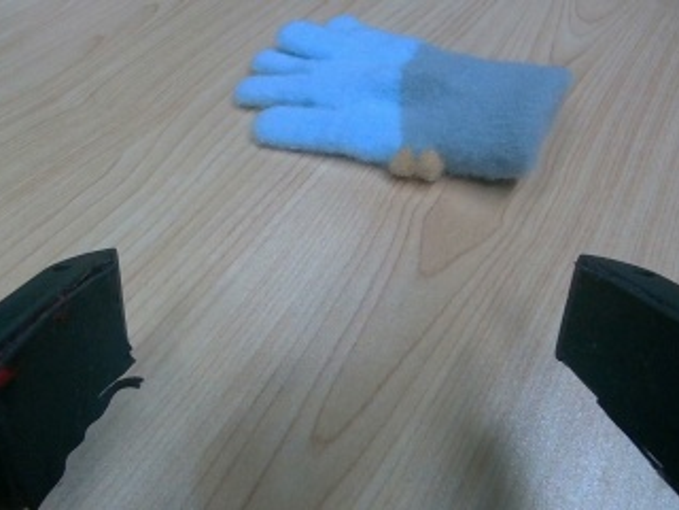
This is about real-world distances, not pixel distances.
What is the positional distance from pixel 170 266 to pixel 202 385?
4.4cm

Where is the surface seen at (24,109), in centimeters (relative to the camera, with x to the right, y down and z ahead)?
(-15.1, -7.0, 20.7)

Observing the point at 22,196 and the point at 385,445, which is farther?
the point at 22,196

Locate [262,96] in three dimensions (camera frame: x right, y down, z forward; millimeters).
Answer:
(-33, -68, 195)

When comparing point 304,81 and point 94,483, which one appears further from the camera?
point 304,81

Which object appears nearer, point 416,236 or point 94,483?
point 94,483

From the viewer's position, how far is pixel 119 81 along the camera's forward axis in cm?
21.7

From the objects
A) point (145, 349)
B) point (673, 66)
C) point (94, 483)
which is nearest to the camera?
point (94, 483)

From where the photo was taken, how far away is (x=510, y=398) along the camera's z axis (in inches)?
4.73

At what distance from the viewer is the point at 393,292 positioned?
0.459 feet

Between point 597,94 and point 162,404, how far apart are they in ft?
0.660

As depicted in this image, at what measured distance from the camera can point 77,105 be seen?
0.679 ft

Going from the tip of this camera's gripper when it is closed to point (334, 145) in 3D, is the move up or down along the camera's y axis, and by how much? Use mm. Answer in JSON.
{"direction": "up", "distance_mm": 49}

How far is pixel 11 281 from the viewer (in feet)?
0.473

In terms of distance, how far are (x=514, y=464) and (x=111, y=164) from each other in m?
0.173

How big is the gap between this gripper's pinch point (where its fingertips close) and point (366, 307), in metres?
0.026

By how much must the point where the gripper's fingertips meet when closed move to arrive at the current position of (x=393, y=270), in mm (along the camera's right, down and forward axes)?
(17, -3, 31)

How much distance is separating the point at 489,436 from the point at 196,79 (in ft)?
0.637

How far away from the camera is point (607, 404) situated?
85mm

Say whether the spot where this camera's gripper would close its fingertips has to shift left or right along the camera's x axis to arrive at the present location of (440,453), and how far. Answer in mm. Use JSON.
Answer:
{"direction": "right", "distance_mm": 24}

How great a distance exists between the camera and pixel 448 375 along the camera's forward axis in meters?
0.124

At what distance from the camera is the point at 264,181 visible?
171mm

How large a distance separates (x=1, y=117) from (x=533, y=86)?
231mm

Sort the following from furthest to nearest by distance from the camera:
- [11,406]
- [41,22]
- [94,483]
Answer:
1. [41,22]
2. [94,483]
3. [11,406]

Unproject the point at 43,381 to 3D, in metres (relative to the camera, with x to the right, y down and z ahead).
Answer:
(-0.043, 0.018, 0.063)

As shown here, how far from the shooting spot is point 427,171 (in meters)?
0.165

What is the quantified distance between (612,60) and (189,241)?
0.647 ft
